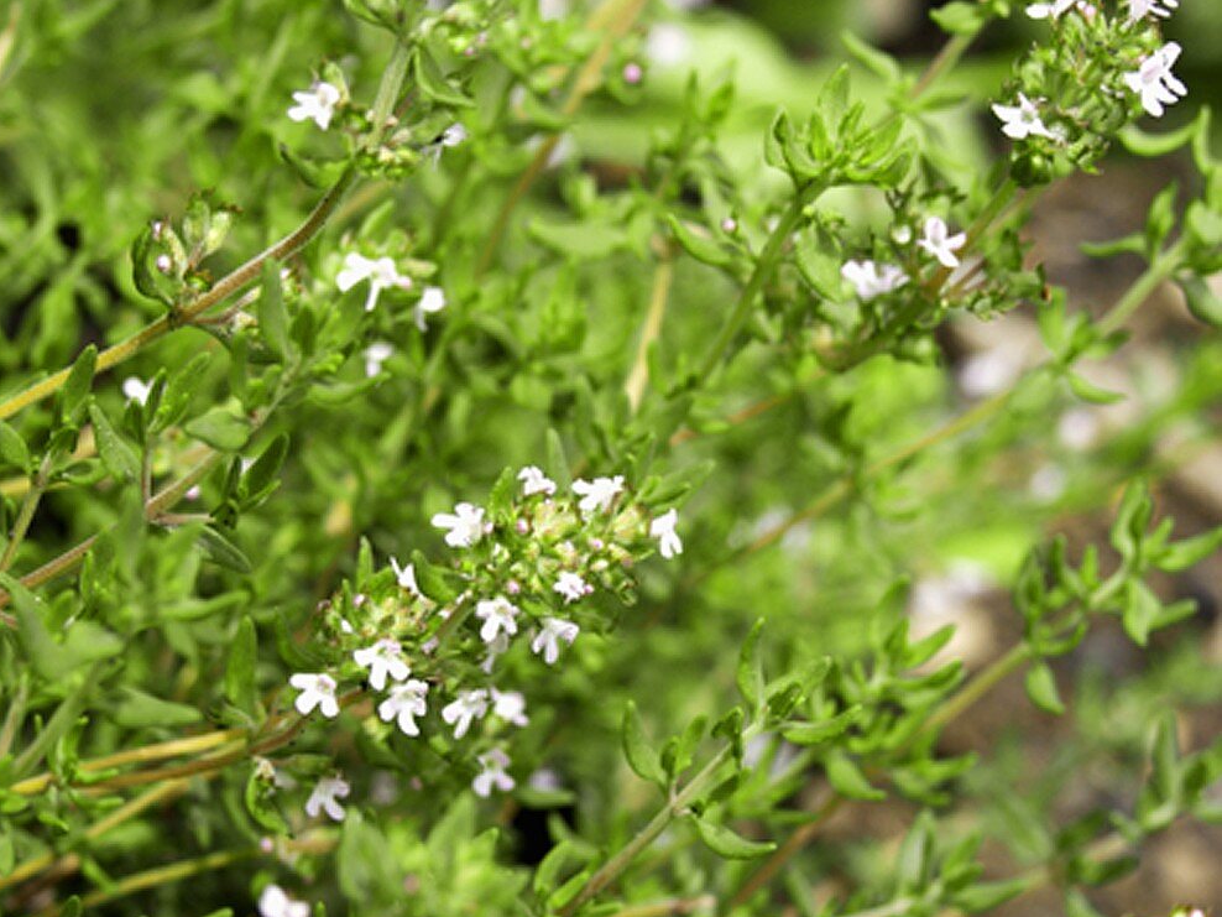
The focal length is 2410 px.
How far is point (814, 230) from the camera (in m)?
0.244
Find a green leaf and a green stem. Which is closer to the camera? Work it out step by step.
Green leaf: pixel (580, 239), depth ≈ 28.7 cm
Green stem: pixel (191, 308), depth ≈ 22.9 cm
Depths: 22.9 < 28.7
Answer: green stem
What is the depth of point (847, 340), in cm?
26.5
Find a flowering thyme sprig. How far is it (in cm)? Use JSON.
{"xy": [478, 616], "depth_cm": 22.8}
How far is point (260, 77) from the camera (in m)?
0.301
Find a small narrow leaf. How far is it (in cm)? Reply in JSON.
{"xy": [273, 312], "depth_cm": 21.9}
